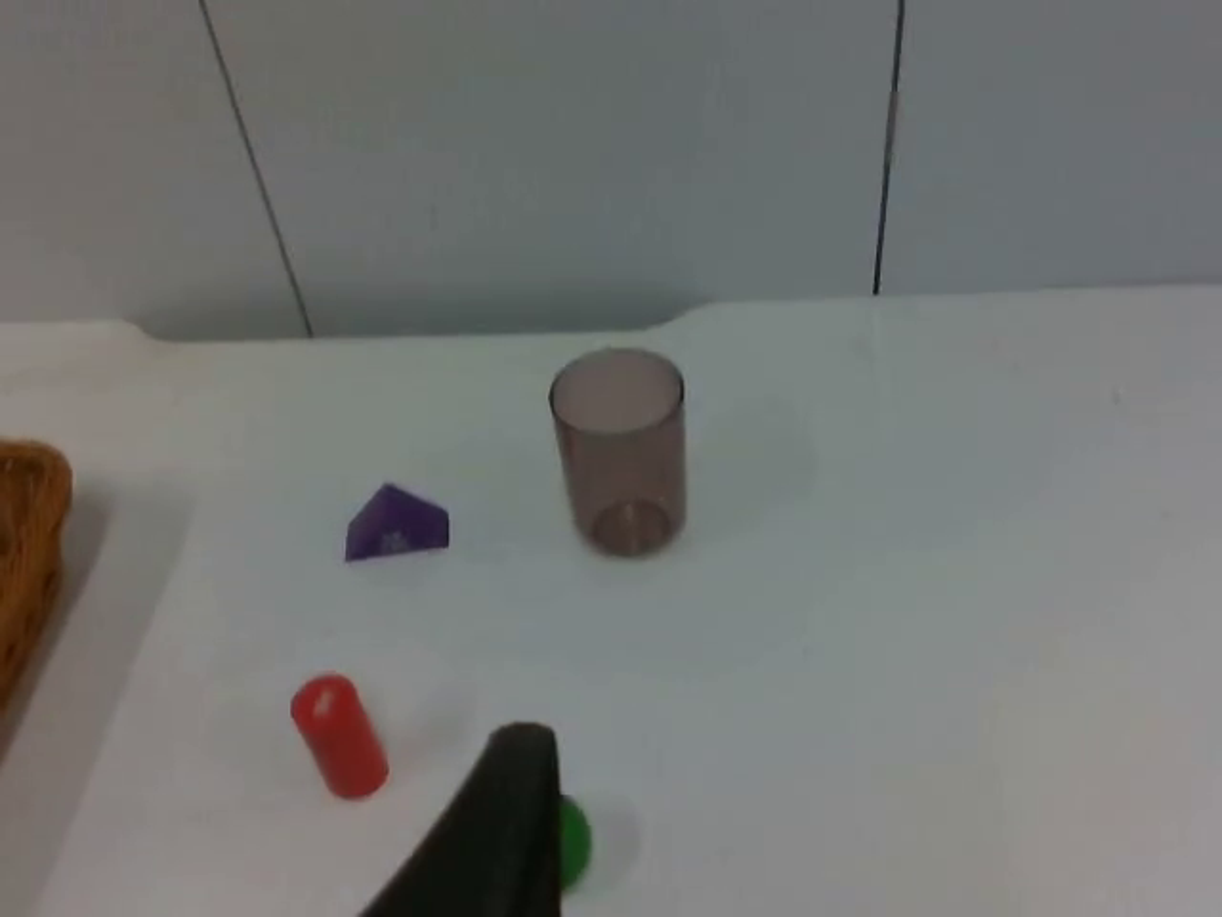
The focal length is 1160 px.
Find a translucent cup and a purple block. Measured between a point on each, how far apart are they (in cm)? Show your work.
Translucent cup: at (617, 400), depth: about 61.9 cm
Purple block: at (396, 524), depth: about 64.1 cm
Difference across the image: about 13.9 cm
Depth difference = 64.1 - 61.9 = 2.2 cm
Distance = sqrt(difference across the image^2 + depth difference^2) = sqrt(13.9^2 + 2.2^2) = 14.1 cm
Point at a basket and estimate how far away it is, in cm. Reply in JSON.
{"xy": [35, 476], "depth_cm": 63.7}
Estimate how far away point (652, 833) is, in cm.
51.2
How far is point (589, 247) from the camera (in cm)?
77.4
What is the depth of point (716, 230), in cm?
75.9
